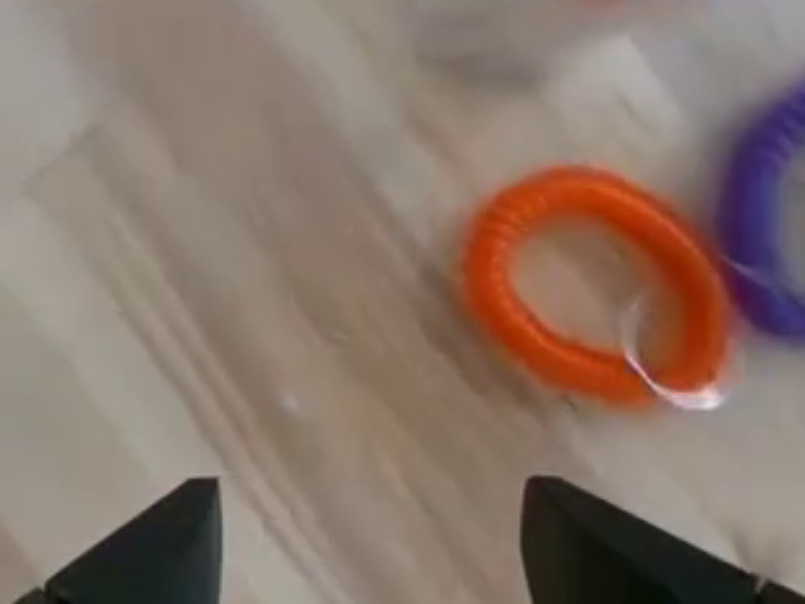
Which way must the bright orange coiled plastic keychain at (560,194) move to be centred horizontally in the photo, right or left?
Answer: left
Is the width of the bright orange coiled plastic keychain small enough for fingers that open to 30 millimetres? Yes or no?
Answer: no
